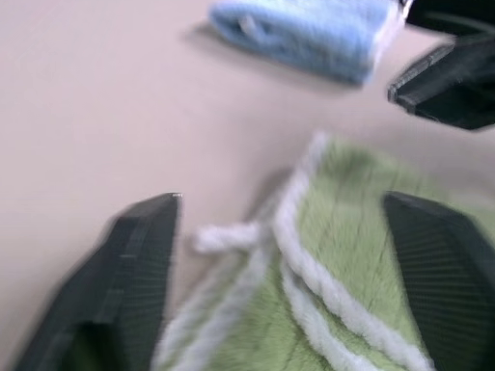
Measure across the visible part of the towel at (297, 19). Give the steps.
True span: about 16.5 cm
Edges: (218, 2), (391, 41)
Span in the image = sqrt((391 - 218)^2 + (41 - 2)^2) = 177 px
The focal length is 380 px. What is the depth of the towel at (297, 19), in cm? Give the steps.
Distance from the camera = focal length * true span / span in the image = 380 * 16.5 / 177 = 35.4 cm
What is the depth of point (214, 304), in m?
0.148
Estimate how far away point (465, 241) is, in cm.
7.1
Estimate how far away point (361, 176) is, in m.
0.224
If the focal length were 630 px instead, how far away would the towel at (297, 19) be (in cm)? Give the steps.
Distance from the camera = focal length * true span / span in the image = 630 * 16.5 / 177 = 58.7 cm
